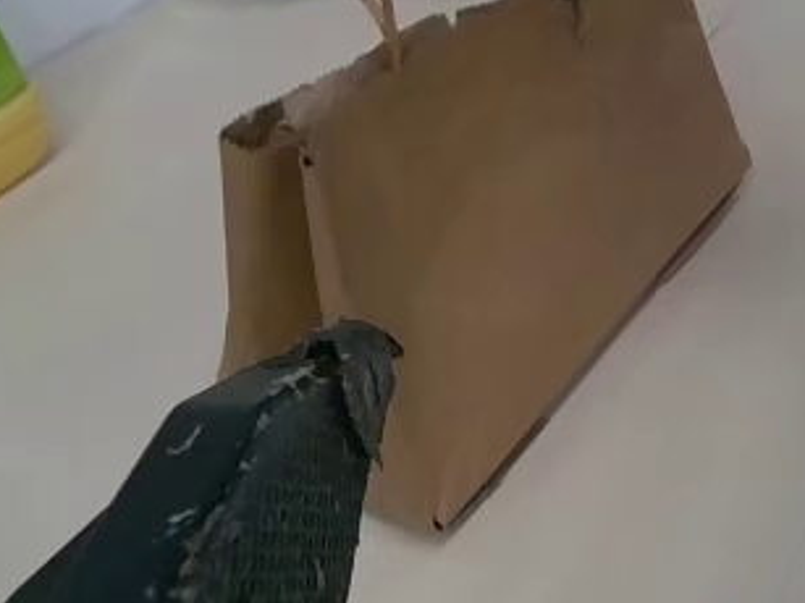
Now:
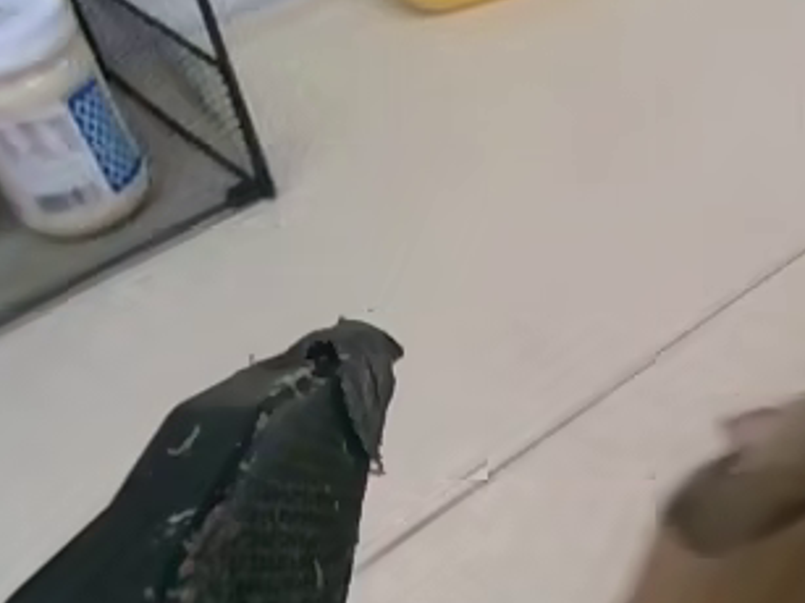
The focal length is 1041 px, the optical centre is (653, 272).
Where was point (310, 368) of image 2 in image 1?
on the gripper
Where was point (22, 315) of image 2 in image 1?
out of view
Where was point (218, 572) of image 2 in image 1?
on the gripper
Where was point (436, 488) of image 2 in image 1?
out of view
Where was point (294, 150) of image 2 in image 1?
out of view
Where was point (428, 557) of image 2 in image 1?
out of view
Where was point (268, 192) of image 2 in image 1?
out of view
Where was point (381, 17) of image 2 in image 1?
out of view
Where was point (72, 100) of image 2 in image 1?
out of view
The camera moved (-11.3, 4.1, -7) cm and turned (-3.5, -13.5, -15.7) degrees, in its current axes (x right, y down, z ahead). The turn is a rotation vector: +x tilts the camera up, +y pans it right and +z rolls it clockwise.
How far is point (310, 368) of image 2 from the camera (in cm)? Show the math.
Match in image 1: it moves with the camera, so can't triangulate
Estimated depth ≈ 8.9 cm
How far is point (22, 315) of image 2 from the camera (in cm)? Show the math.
Match in image 1: out of view, so can't triangulate
Estimated depth ≈ 41.9 cm
